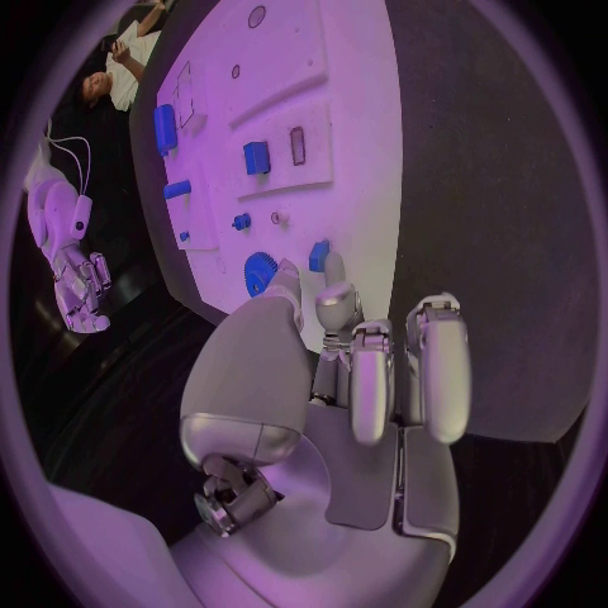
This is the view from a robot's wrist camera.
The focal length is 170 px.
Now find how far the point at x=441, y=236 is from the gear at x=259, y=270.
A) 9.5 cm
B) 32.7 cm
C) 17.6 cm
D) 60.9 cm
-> C
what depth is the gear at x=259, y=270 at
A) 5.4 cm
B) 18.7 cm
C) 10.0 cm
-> B
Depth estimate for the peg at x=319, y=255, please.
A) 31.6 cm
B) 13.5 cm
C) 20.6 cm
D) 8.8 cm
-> B
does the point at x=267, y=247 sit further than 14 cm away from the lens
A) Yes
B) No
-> A
